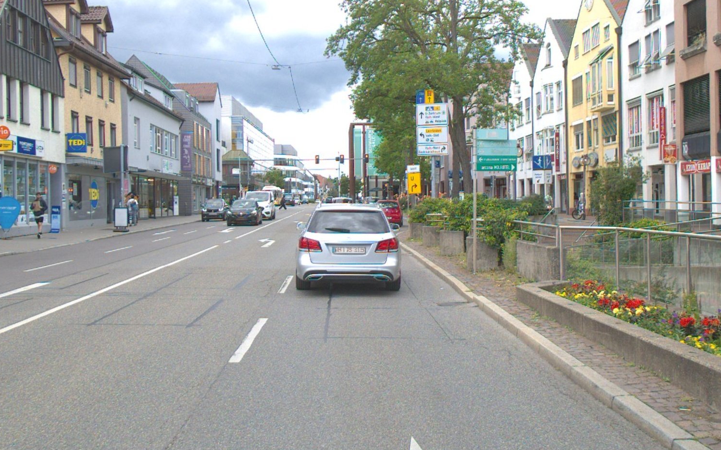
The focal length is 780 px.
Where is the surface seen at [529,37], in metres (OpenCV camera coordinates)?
(9.14, -9.64, 41.71)

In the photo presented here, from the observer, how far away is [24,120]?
33.6m

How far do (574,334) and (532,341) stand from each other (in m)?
0.45

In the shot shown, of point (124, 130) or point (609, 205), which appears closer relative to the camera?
point (609, 205)

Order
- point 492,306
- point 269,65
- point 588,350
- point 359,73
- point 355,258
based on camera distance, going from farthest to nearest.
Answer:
point 269,65
point 359,73
point 355,258
point 492,306
point 588,350

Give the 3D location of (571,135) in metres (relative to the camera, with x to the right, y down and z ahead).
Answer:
(16.46, -6.64, 60.47)

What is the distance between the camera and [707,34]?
32723 millimetres

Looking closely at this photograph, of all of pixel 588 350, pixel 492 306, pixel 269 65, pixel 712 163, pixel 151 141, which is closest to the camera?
pixel 588 350

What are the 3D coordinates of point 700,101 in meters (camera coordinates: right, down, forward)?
(15.02, -5.18, 34.16)

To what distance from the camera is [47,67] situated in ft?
117

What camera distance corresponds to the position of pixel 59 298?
12382 mm

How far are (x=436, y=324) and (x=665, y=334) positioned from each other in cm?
319

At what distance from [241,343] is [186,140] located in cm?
5998

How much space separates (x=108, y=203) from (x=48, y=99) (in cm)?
1291

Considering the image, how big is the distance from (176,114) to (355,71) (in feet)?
79.2

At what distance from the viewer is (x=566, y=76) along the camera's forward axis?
60670mm

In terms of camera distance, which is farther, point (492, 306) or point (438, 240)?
point (438, 240)

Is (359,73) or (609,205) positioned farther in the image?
(359,73)

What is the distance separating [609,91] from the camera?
50672 mm

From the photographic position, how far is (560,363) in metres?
7.46

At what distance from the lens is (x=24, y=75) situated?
32.9m

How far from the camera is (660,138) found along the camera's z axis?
42493 mm

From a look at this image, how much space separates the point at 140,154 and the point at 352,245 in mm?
42987
